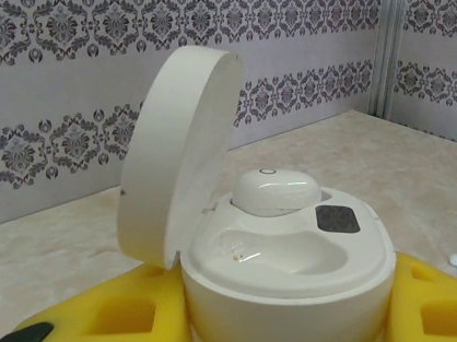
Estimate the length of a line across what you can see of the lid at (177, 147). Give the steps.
Real size ≈ 3.5 cm
Opposite edges: (142, 260), (209, 49)
Apparent size = √((209 - 142)² + (260 - 49)²) = 221 px
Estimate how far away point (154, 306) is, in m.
0.067
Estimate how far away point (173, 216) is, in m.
0.064
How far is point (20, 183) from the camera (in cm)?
46.1
